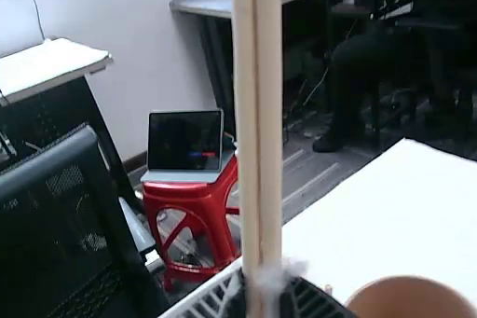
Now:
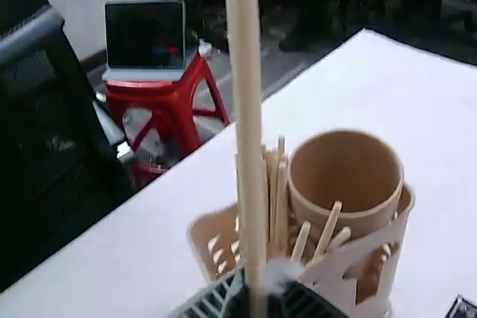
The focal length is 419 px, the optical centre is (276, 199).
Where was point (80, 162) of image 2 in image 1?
[106, 271]
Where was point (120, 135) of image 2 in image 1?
[150, 241]
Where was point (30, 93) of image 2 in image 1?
[59, 206]
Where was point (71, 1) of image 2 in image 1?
[119, 109]
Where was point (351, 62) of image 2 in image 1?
[392, 171]
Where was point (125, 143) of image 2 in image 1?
[154, 250]
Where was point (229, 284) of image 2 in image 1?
on the gripper
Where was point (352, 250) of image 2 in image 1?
out of view
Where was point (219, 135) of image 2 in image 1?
hidden
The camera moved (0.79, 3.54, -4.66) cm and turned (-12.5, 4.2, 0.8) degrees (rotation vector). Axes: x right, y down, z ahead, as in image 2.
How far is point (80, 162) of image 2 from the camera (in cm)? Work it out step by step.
In image 1: (106, 271)
Lens distortion: small
With the camera's turn undone = (106, 271) rotated by (12.5, -4.2, -0.8) degrees = (72, 182)
Disparity in y = 182 - 162 = 20 px
Pixels from centre = 182 - 199 = -17 px
Depth = (focal length * move down - pixels from centre * move ahead) / disparity = (419 * 3.54 - (-17) * (-4.66)) / 20 = (1483.26 - 79.22) / 20 = 1404.04 / 20 = 70.2 cm
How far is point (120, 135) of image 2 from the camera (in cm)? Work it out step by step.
In image 1: (150, 241)
Lens distortion: small
With the camera's turn undone = (150, 241) rotated by (12.5, -4.2, -0.8) degrees = (115, 151)
Disparity in y = 151 - 135 = 16 px
Pixels from centre = 151 - 199 = -48 px
Depth = (focal length * move down - pixels from centre * move ahead) / disparity = (419 * 3.54 - (-48) * (-4.66)) / 16 = (1483.26 - 223.68) / 16 = 1259.58 / 16 = 78.7 cm
